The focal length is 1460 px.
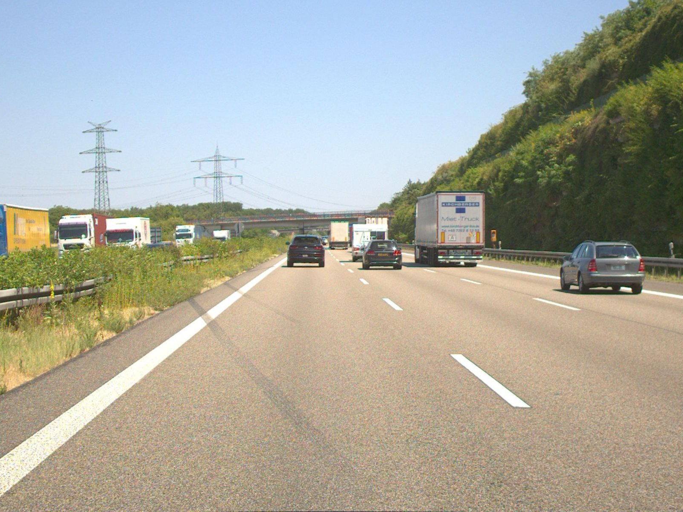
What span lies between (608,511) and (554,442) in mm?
2801

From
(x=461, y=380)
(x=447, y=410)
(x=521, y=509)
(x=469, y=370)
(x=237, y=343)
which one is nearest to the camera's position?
(x=521, y=509)

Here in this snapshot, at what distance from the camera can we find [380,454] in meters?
10.4

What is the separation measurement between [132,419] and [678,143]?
59017 millimetres

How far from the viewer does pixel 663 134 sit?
7043 cm

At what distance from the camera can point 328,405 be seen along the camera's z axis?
13.3 m

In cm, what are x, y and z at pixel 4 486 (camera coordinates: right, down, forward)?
(-206, 140, 895)

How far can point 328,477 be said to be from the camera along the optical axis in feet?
30.8

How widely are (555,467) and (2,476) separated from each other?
11.8 ft

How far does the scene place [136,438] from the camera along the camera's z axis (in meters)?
11.0

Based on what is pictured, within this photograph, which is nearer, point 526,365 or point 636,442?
point 636,442

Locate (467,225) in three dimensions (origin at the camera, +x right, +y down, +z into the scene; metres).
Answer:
(6.59, -1.60, 76.56)

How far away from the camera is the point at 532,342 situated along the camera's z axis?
69.1ft

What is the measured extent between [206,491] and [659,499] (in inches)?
105

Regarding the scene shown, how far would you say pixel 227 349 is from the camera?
64.6 ft

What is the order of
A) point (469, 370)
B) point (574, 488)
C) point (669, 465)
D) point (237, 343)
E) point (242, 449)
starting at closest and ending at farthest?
point (574, 488) < point (669, 465) < point (242, 449) < point (469, 370) < point (237, 343)

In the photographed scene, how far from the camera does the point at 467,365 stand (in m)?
17.6

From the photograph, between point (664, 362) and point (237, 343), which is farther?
point (237, 343)

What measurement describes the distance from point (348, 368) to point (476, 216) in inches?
2360

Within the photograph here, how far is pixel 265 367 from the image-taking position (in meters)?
17.2

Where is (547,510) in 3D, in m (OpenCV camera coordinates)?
(1.16, 1.42, 8.27)

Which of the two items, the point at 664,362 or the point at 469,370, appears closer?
the point at 469,370

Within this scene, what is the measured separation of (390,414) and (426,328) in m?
11.9
